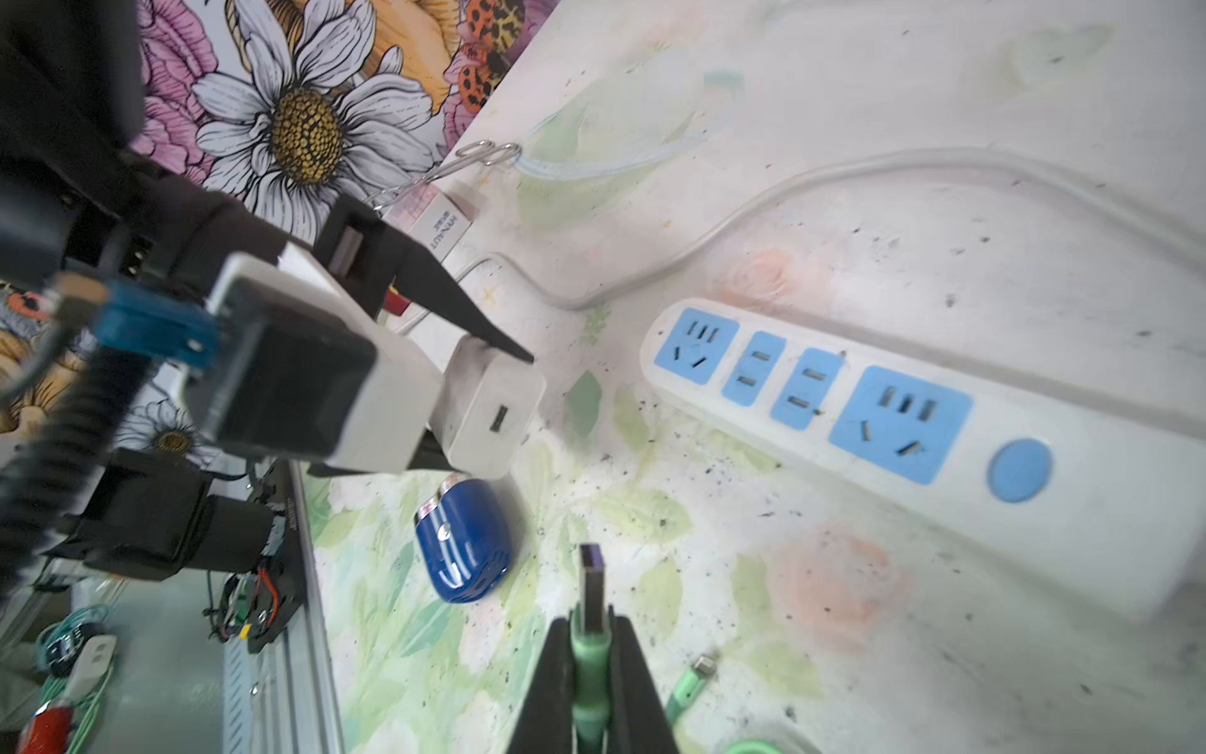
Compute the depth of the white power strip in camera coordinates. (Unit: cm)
I'd estimate 15.0 cm.
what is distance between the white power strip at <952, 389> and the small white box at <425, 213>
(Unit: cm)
roughly 46.8 cm
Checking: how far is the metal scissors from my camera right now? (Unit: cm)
52.1 cm from the camera.
